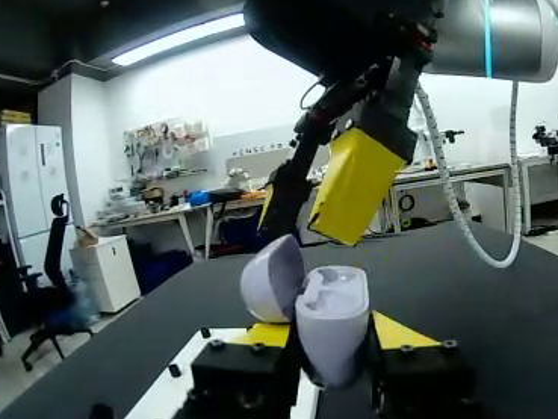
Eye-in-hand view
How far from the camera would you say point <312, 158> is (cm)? roughly 21.9 centimeters
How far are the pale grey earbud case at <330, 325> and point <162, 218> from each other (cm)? roughly 290.6 centimeters
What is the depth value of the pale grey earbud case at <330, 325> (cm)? roughly 9.9 centimeters
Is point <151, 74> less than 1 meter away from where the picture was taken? no
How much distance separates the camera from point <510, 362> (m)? roughly 0.191 meters
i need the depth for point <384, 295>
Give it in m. roughly 0.393 meters
